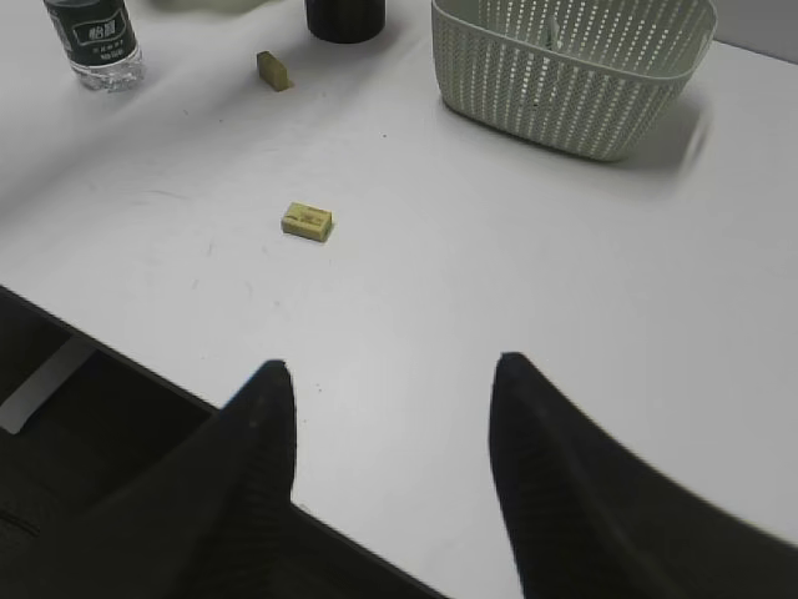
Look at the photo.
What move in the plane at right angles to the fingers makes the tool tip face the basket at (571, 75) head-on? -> It needs 13.3 centimeters to the right and 2.2 centimeters up.
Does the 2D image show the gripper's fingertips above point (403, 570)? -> Yes.
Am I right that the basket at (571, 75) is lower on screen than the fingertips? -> No.
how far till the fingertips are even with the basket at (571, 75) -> 35.6 centimeters from the fingertips.
